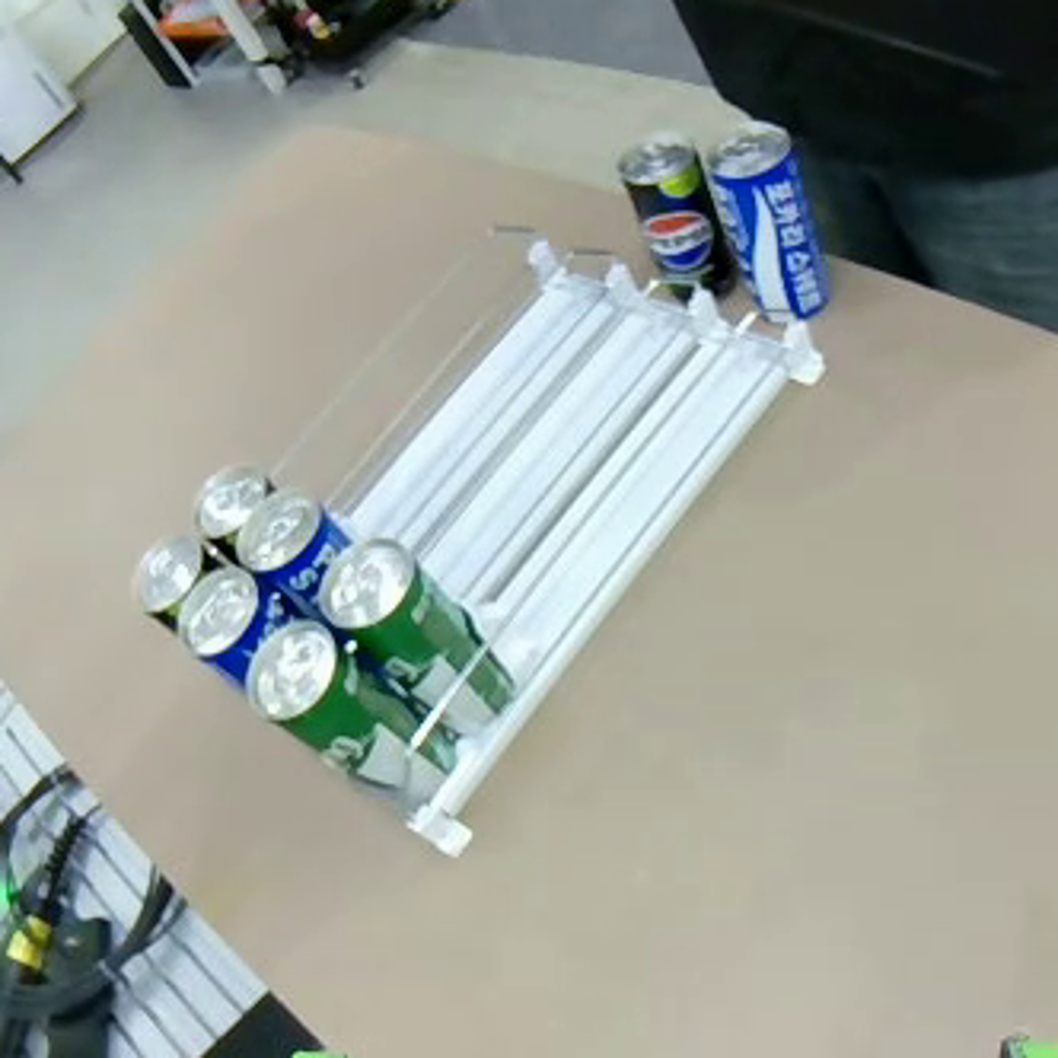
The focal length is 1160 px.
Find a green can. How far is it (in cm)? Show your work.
Location: (307, 680)
Opposite edges: (320, 750), (377, 686)
Apparent size = sqrt((377 - 320)**2 + (750 - 686)**2) = 86 px
Real size ~ 4.3 cm
Depth = focal length * real size / apparent size = 1160 * 4.3 / 86 = 58.0 cm
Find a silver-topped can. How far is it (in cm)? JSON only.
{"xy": [173, 565], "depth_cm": 62.2}
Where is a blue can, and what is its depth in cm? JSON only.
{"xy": [753, 167], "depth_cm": 62.9}
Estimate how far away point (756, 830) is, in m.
0.595
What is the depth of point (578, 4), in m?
2.608
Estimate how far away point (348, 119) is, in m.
2.660
